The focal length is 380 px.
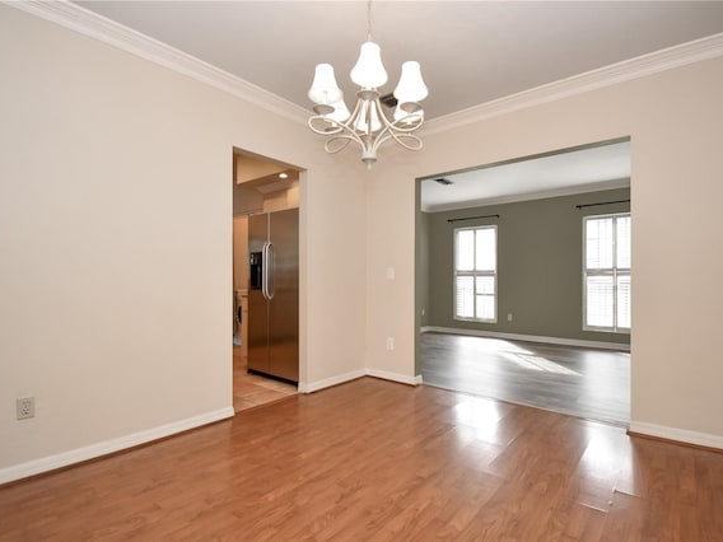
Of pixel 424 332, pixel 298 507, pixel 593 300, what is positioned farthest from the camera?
pixel 424 332

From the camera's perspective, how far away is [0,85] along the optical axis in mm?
2123

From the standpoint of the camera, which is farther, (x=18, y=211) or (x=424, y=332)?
(x=424, y=332)

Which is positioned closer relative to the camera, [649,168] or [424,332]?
[649,168]

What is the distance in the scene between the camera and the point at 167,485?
2.08 meters

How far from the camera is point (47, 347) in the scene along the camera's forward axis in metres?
2.25

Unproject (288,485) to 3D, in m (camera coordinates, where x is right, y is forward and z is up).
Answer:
(-0.39, 2.06, -1.16)

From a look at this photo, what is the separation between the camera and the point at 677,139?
2556 mm

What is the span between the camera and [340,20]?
2366mm

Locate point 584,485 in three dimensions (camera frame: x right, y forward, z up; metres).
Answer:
(1.22, 2.00, -1.16)

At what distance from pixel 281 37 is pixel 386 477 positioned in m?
2.86

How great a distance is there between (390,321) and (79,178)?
2.95 m

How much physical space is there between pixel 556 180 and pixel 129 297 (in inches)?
240

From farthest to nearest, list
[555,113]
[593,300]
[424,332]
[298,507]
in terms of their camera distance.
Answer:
[424,332]
[593,300]
[555,113]
[298,507]

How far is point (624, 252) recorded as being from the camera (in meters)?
6.06

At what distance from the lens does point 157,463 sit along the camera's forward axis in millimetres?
2335

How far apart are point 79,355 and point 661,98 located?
4267 mm

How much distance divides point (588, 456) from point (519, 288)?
5194 millimetres

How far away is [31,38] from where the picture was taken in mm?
2223

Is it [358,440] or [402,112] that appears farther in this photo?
[358,440]

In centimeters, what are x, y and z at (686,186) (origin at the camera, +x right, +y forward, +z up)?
(225, 251, 58)

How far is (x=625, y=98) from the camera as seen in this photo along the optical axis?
278cm

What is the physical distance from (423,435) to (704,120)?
2.91 meters
